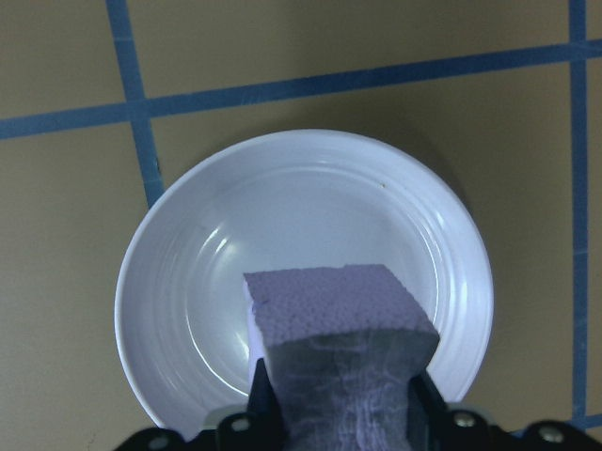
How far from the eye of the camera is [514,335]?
0.271 meters

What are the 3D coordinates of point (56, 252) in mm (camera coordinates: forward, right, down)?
(234, -134, 16)

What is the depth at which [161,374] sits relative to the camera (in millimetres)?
235

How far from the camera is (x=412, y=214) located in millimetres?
240

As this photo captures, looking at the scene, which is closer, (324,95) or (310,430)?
(310,430)

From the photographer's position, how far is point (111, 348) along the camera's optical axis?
248 mm

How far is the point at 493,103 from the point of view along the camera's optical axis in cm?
24.0

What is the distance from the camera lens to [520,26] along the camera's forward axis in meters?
0.233

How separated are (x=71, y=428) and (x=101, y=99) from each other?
191 millimetres

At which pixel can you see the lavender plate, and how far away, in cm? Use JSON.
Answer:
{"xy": [310, 206], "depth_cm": 23.8}

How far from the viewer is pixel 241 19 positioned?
21.9 cm

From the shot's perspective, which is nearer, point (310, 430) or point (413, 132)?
point (310, 430)

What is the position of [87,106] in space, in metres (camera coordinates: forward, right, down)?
(0.220, -0.111, -0.059)

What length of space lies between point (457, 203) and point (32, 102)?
0.222 m

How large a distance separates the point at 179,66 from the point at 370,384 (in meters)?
0.176

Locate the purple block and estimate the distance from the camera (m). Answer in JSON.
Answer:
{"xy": [339, 338], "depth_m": 0.139}

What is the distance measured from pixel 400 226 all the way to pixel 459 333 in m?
0.070

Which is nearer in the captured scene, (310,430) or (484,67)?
(310,430)

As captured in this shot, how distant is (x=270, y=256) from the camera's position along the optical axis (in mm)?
242
